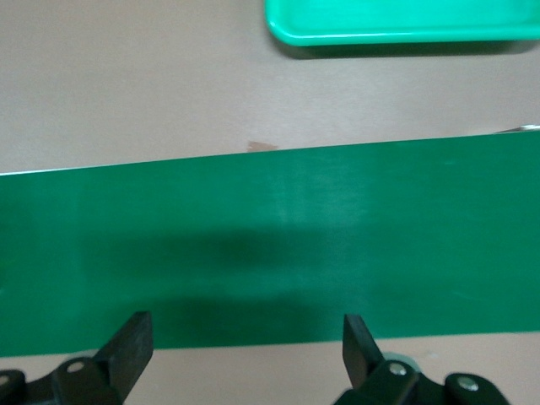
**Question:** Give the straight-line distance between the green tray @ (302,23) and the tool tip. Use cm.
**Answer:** ~26.2 cm

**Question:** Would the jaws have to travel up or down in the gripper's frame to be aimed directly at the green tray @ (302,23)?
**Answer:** up

